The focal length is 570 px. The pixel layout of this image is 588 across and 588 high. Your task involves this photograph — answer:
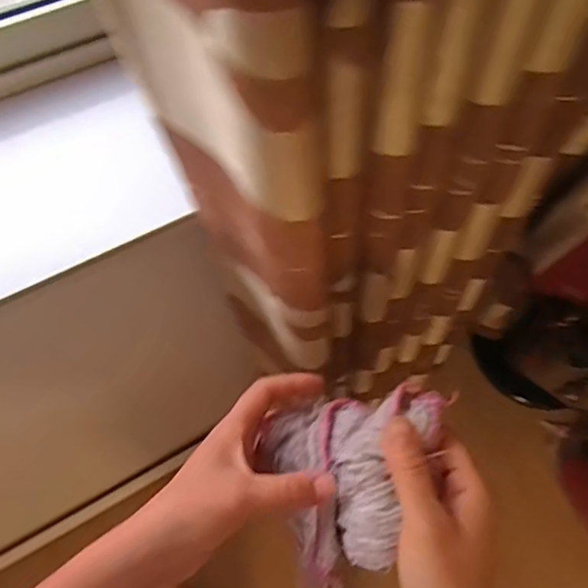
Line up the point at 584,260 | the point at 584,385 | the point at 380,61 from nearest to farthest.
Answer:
the point at 380,61, the point at 584,260, the point at 584,385

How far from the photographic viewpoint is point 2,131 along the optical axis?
719 mm

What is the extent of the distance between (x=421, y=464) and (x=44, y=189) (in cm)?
70.9

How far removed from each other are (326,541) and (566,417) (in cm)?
123.0

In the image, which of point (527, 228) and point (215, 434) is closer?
point (215, 434)

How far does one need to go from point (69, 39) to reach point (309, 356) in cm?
47.4

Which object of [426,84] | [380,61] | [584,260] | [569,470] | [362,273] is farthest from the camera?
[569,470]

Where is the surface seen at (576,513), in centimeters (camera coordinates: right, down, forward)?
(66.9, 51.3, 136.1)

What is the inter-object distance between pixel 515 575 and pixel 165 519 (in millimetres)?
1365

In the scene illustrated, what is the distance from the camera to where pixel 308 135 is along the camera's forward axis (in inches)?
13.26

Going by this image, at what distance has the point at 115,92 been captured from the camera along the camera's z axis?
2.451ft

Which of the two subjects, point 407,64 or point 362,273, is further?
point 362,273

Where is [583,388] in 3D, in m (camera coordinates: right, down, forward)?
(0.537, 0.174, 1.045)

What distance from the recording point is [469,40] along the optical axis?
37.1 centimetres

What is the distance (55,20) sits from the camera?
64.3 centimetres

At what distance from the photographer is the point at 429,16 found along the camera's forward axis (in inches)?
12.86

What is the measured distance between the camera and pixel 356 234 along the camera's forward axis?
508 millimetres

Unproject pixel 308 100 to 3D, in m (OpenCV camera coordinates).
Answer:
(0.009, -0.109, 0.311)

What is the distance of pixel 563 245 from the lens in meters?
0.841

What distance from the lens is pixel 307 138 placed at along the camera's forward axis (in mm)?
337

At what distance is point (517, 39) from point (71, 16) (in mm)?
510

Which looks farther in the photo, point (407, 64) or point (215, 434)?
point (215, 434)

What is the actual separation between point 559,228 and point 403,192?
48.3cm
